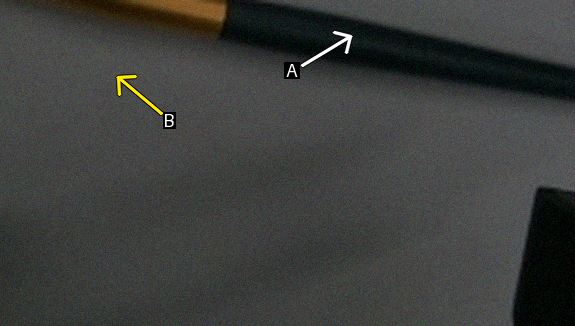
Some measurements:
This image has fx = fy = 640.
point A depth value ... 11 cm.
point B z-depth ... 10 cm.
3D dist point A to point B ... 4 cm.
